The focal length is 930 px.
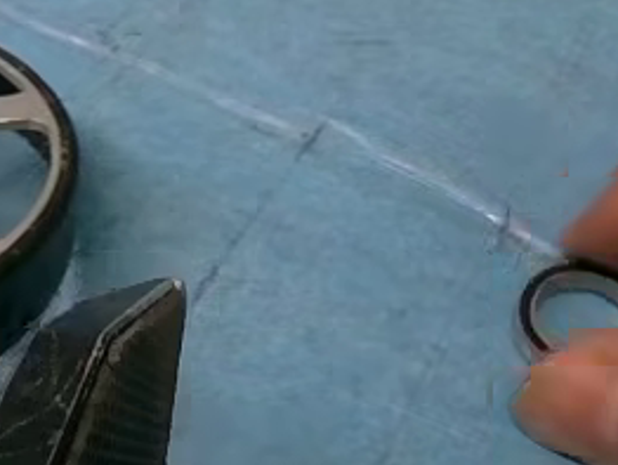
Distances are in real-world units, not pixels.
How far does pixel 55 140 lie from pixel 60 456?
0.09 m

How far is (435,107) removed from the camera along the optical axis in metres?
0.17

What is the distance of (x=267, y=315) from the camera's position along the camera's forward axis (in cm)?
14.1

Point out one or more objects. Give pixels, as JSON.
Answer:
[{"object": "small ring", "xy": [581, 305]}]

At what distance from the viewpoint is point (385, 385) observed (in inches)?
5.23

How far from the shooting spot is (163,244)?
0.490ft

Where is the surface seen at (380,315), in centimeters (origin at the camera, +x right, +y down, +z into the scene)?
(1.1, 1.3, 14.1)

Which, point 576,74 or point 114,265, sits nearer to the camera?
point 114,265

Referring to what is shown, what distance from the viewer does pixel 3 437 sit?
7.0cm

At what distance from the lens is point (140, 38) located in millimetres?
184

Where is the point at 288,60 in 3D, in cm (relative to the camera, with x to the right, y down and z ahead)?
(-0.4, -3.3, 18.1)

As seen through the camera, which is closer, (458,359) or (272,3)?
(458,359)

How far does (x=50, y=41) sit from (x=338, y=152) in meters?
0.06

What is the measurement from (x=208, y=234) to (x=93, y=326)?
6.8 cm

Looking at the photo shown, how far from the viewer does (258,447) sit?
126mm

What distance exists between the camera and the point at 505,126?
0.552ft

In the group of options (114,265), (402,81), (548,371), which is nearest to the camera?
(548,371)
